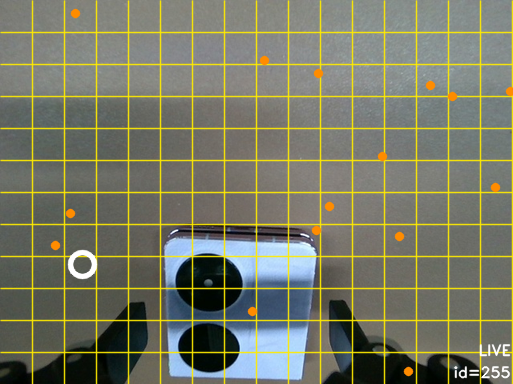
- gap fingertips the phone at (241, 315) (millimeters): 12
